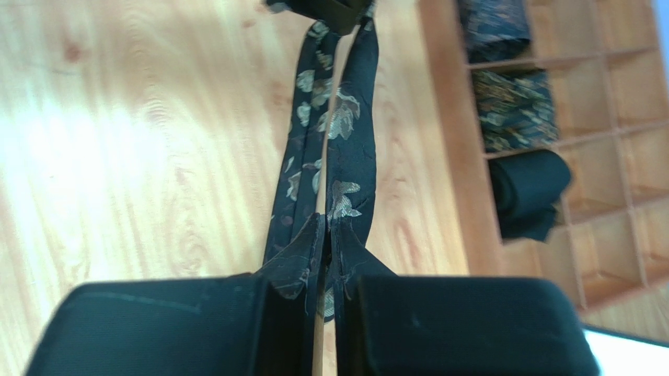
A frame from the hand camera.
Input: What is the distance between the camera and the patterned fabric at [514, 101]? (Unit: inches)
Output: 11.3 in.
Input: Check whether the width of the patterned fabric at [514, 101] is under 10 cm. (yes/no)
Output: Yes.
